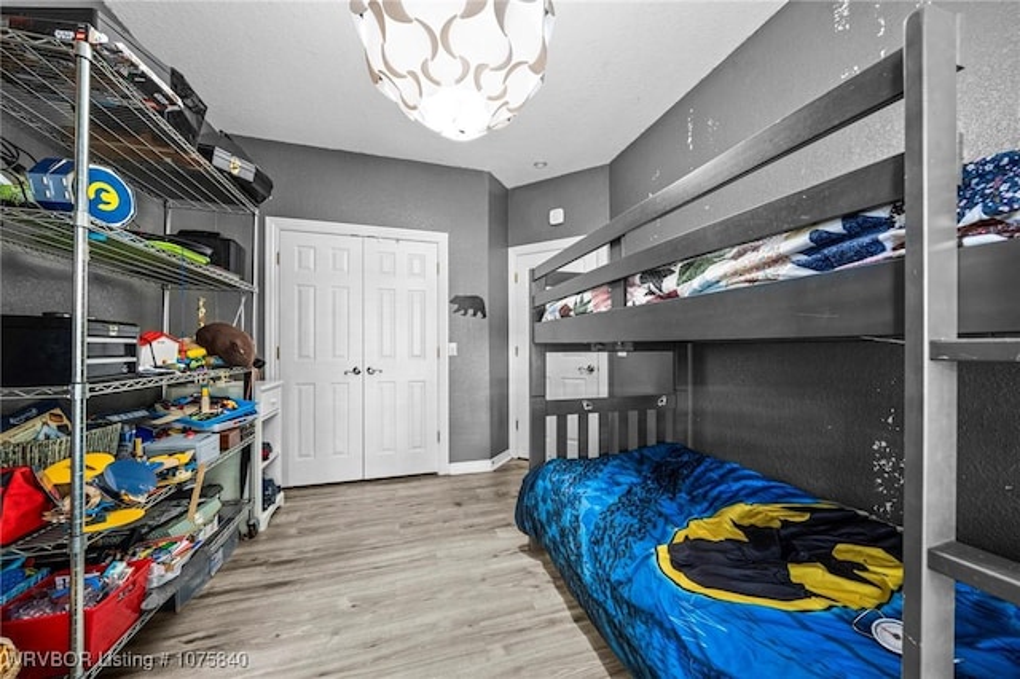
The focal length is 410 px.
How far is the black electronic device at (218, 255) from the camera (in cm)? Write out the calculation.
Edges: (176, 232), (246, 265)
True size ≈ 38.9 cm
Size in pixels = √((246 - 176)² + (265 - 232)²) = 77 px
Depth = focal length × true size / size in pixels = 410 × 38.9 / 77 = 207.1 cm
